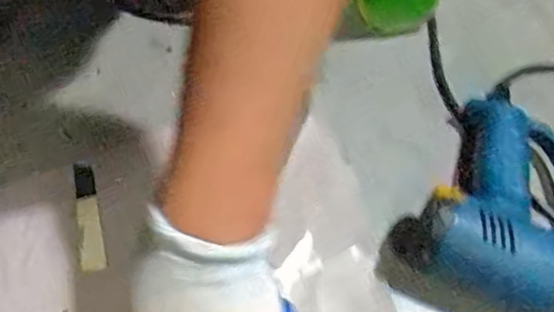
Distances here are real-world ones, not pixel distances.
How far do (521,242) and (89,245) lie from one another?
0.35m

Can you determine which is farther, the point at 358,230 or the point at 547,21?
the point at 547,21

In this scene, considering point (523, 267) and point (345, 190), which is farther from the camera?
point (345, 190)

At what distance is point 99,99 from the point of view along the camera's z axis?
56.5 cm

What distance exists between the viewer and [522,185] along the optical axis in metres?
0.51

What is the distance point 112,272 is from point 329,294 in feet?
0.60

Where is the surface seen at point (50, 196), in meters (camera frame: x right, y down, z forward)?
(-0.204, 0.037, 0.507)

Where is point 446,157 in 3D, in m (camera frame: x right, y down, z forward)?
(0.156, 0.002, 0.547)

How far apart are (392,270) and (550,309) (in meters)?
0.12

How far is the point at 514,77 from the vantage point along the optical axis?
0.58m

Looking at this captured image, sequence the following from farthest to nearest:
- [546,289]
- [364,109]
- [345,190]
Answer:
[364,109] → [345,190] → [546,289]

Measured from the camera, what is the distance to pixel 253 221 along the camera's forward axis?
323 mm

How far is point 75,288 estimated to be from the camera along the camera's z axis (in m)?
0.47

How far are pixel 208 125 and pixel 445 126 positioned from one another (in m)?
0.34

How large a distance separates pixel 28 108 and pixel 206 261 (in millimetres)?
349

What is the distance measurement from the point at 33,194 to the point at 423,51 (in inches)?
16.15

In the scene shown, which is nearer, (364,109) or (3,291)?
(3,291)

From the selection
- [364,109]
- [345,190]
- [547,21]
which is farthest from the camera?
[547,21]

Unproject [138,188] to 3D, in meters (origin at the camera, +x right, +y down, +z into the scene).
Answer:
(-0.126, 0.030, 0.517)

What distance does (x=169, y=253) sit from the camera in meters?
0.30

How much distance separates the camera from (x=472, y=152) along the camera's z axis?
54.8 cm

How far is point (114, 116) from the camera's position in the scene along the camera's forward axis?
556 millimetres

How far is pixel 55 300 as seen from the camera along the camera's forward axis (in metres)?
0.46
